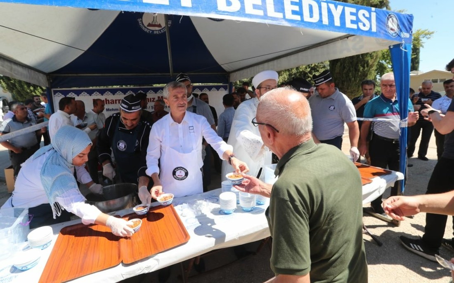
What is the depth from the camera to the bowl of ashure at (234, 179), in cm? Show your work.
Edges: (226, 178), (243, 178)
Actual size across the line of sight ≈ 13.0 cm
Size in pixels = 243 − 226 = 17 px
Focal length ≈ 230 px
Distance = focal length × actual size / size in pixels = 230 × 13.0 / 17 = 175.9 cm
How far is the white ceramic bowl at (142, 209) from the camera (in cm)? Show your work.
Edges: (133, 210), (150, 206)
Actual size across the line of sight ≈ 13.8 cm
Size in pixels = √((150 − 133)² + (210 − 206)²) = 17 px
Distance = focal length × actual size / size in pixels = 230 × 13.8 / 17 = 186.7 cm
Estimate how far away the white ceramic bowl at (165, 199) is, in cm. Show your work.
Edges: (156, 199), (173, 199)
Actual size across the line of sight ≈ 13.5 cm
Size in pixels = 173 − 156 = 17 px
Distance = focal length × actual size / size in pixels = 230 × 13.5 / 17 = 182.6 cm
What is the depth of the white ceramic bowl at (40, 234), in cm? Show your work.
Edges: (27, 235), (53, 233)
Actual size across the line of sight ≈ 16.7 cm
Size in pixels = √((53 − 27)² + (235 − 233)²) = 26 px
Distance = focal length × actual size / size in pixels = 230 × 16.7 / 26 = 147.7 cm
